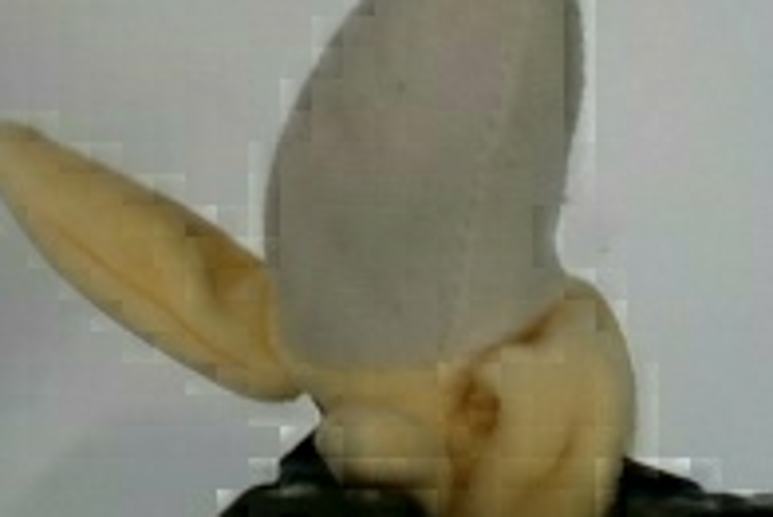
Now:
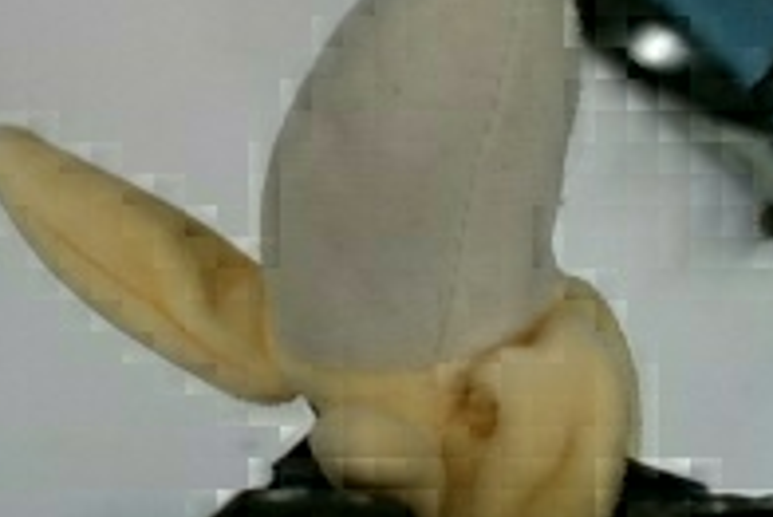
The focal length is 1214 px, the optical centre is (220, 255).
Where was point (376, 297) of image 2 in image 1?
moved
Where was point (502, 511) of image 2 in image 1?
moved
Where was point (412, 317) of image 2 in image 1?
moved
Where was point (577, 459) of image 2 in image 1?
moved
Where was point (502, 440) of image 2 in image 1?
moved
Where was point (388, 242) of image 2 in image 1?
moved
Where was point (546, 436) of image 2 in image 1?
moved
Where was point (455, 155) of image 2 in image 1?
moved
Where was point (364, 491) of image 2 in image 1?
on the gripper
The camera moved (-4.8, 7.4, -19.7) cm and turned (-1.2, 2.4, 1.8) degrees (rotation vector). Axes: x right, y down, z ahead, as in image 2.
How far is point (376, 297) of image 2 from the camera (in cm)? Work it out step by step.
In image 1: it moved, so can't triangulate
Depth by eye ≈ 17.0 cm
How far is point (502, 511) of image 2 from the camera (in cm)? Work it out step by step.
In image 1: it moved, so can't triangulate
Depth by eye ≈ 16.2 cm
